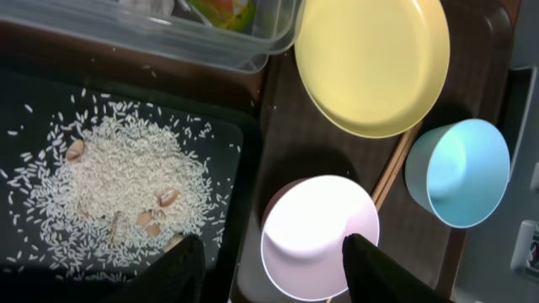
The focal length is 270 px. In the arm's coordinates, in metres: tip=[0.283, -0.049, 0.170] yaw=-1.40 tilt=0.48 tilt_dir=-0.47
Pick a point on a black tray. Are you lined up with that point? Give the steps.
Black tray: pixel (38, 87)
Going straight down, the gripper lands at: (215, 173)
Gap right in the picture ~ -0.139 m
Gap up in the picture ~ 0.074 m
Picture right, in the arm's axes = (cos(yaw), sin(yaw)) = (cos(-1.40), sin(-1.40)) = (0.170, -0.985)
Picture up, in the arm's axes = (-sin(yaw), cos(yaw)) = (0.985, 0.170)
Move = gap right * picture right + gap up * picture up = -0.139 * (0.170, -0.985) + 0.074 * (0.985, 0.170) = (0.049, 0.149) m
New position = tip + move = (0.283, -0.049) + (0.049, 0.149) = (0.332, 0.100) m
Length of the move = sqrt(0.049**2 + 0.149**2) = 0.157 m
Lined up (within 0.02 m)? 0.157 >= 0.02, so no
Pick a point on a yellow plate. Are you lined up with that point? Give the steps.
Yellow plate: pixel (373, 42)
Going straight down, the gripper lands at: (215, 173)
Gap right in the picture ~ 0.169 m
Gap up in the picture ~ 0.139 m
Picture right, in the arm's axes = (cos(yaw), sin(yaw)) = (cos(-1.40), sin(-1.40)) = (0.170, -0.985)
Picture up, in the arm's axes = (-sin(yaw), cos(yaw)) = (0.985, 0.170)
Move = gap right * picture right + gap up * picture up = 0.169 * (0.170, -0.985) + 0.139 * (0.985, 0.170) = (0.166, -0.143) m
New position = tip + move = (0.283, -0.049) + (0.166, -0.143) = (0.449, -0.192) m
Length of the move = sqrt(0.166**2 + (-0.143)**2) = 0.219 m
Lined up (within 0.02 m)? 0.219 >= 0.02, so no
